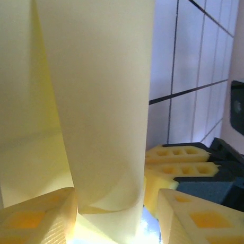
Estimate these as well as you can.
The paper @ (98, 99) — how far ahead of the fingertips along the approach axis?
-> 0.9 cm
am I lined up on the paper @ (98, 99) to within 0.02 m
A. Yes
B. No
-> B
